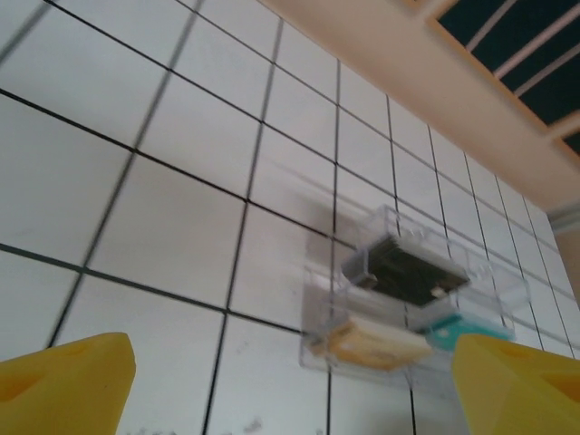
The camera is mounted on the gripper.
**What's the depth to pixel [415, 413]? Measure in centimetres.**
32.8 centimetres

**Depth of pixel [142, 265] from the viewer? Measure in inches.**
9.6 inches

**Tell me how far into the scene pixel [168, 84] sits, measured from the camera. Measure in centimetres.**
31.9 centimetres

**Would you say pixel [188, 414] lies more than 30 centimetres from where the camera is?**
no

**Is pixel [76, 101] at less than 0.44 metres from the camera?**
yes

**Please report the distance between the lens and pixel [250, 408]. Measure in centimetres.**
24.5 centimetres

